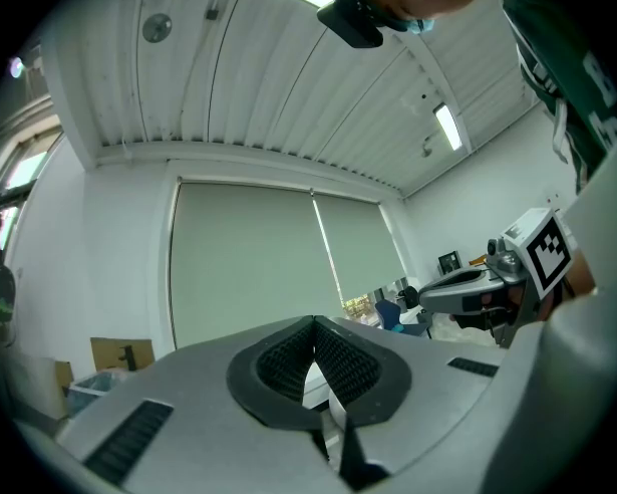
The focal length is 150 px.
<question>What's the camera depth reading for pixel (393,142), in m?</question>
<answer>About 2.00 m.</answer>
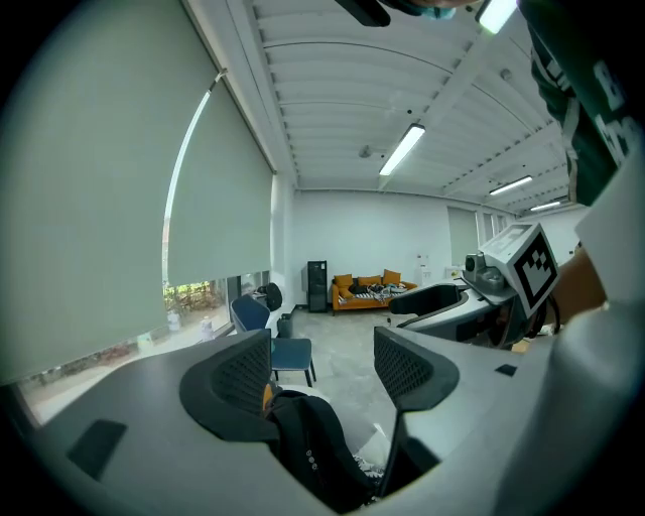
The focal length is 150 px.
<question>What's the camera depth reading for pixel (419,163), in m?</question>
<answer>About 2.63 m.</answer>
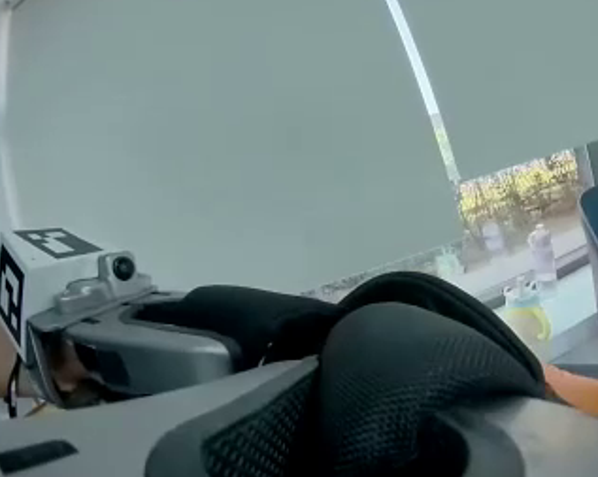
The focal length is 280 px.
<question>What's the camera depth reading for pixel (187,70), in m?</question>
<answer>About 0.92 m.</answer>
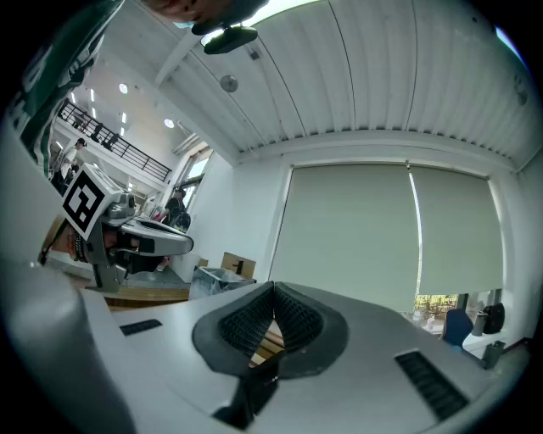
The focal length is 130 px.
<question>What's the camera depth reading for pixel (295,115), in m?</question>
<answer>About 1.52 m.</answer>
